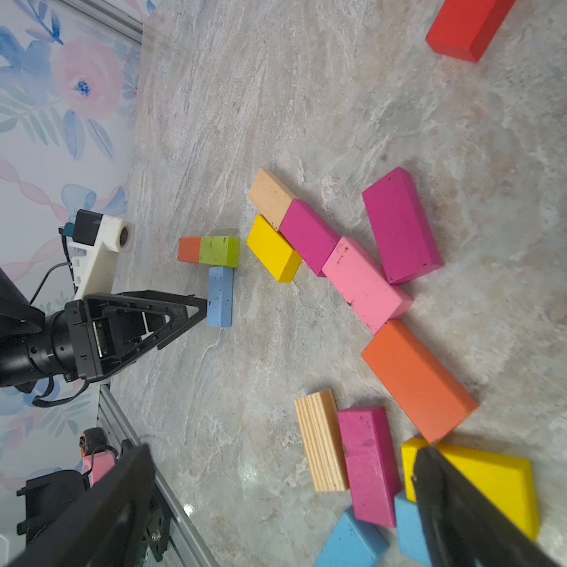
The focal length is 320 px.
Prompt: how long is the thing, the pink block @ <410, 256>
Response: 63 mm.

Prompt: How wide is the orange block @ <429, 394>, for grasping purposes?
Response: 32 mm.

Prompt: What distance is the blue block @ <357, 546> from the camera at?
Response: 199 mm.

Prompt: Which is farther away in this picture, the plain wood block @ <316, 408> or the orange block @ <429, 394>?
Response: The plain wood block.

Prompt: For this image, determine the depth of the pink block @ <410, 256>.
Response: 183 mm.

